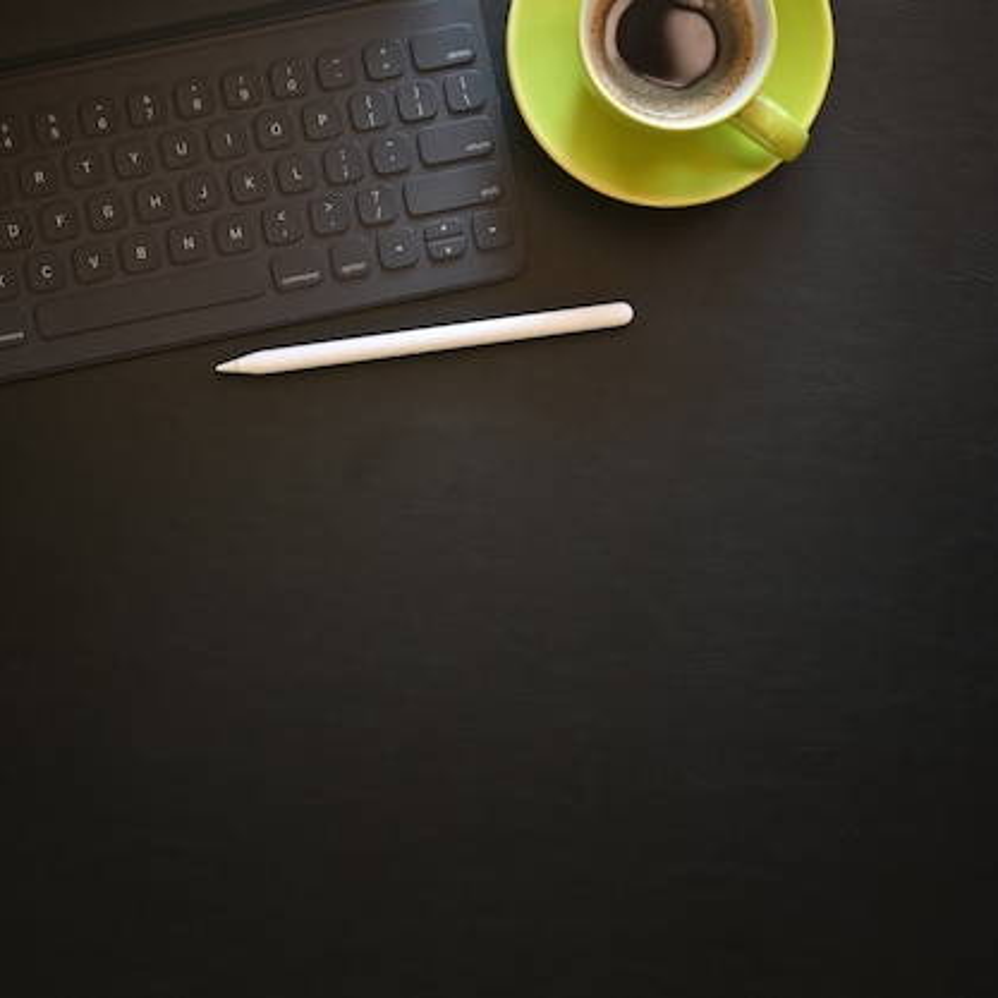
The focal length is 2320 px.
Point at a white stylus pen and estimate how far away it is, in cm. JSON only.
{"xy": [431, 341], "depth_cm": 91.0}
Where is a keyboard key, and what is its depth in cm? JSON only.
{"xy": [149, 300], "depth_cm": 91.6}
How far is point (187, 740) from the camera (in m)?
0.91
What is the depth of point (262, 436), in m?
0.92
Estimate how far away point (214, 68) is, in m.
0.92
